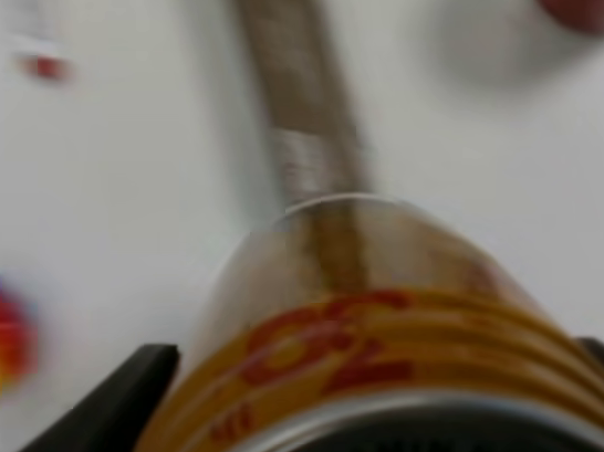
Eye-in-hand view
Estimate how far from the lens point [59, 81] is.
Around 0.361 m
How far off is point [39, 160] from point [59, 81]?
Around 0.043 m
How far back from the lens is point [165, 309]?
Around 0.356 m
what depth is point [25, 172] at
Around 0.366 m
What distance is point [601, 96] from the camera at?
Around 0.327 m
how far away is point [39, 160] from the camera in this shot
Around 0.364 m
